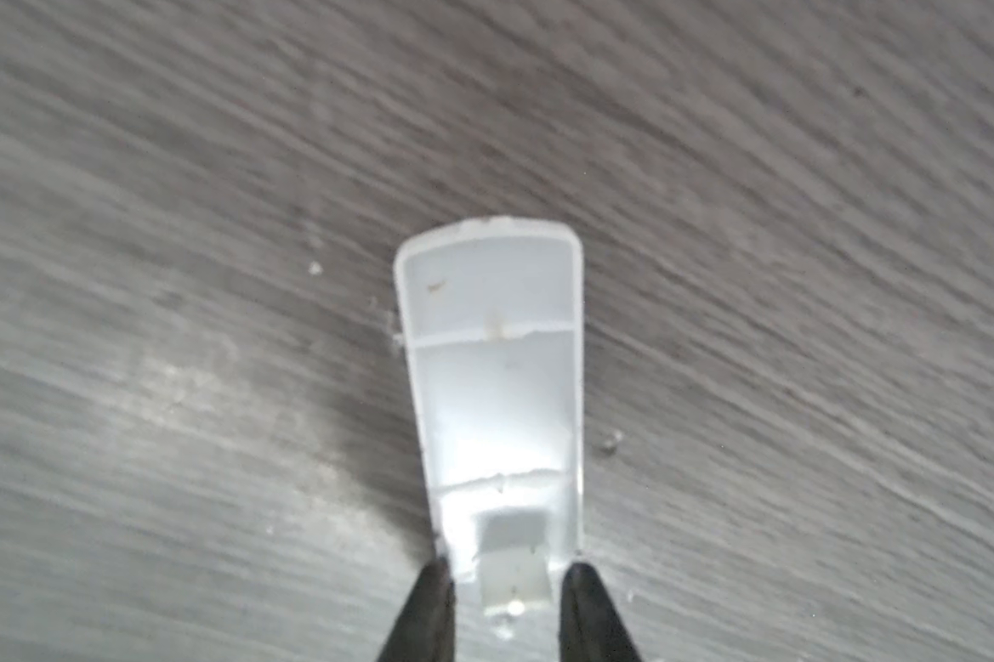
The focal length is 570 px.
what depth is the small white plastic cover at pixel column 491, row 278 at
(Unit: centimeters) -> It's 7.9 centimeters away.
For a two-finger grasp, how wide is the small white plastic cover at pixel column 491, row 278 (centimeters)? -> The small white plastic cover at pixel column 491, row 278: about 2.5 centimeters.
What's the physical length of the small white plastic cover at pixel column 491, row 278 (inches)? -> About 2.5 inches, I think.
